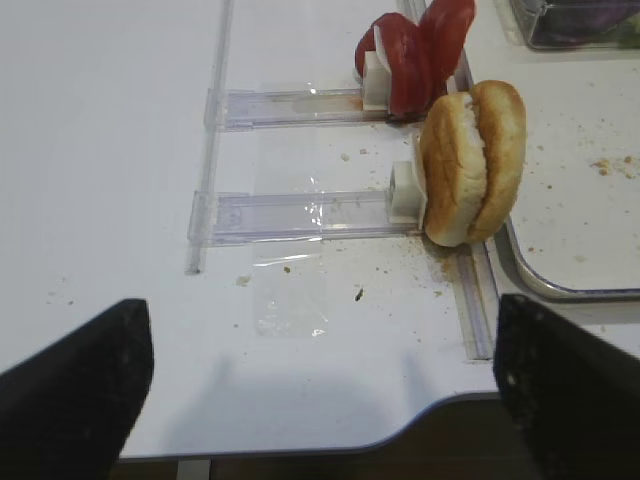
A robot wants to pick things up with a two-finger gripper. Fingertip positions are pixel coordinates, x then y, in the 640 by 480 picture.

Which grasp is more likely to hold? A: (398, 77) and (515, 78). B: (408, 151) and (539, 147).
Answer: B

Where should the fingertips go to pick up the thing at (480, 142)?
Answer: [[388, 152], [535, 159]]

